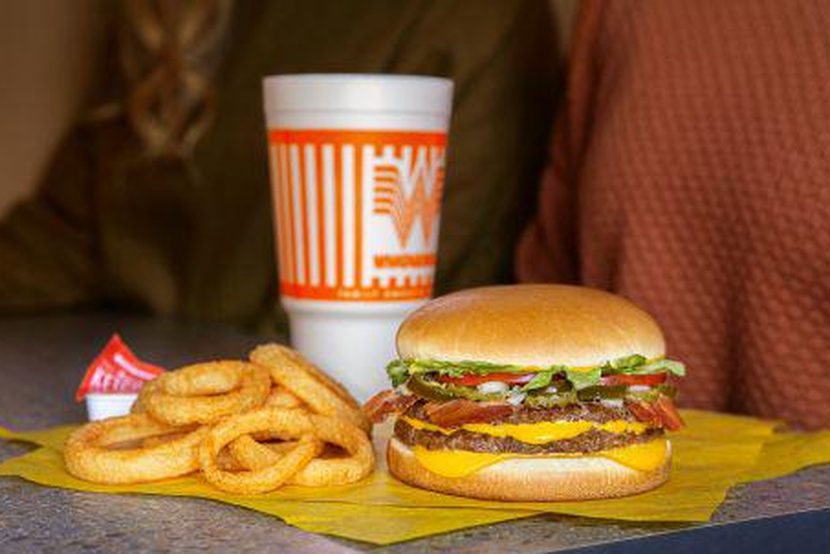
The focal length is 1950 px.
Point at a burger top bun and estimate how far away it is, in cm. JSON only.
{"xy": [530, 327], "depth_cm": 87.0}
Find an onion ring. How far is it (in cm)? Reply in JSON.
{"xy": [317, 465], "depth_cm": 87.9}
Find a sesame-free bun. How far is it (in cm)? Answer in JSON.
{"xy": [532, 476], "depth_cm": 85.2}
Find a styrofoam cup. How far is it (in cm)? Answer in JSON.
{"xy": [356, 211], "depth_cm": 102.4}
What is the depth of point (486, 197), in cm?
138.1
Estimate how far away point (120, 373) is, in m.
1.006
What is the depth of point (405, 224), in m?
1.033
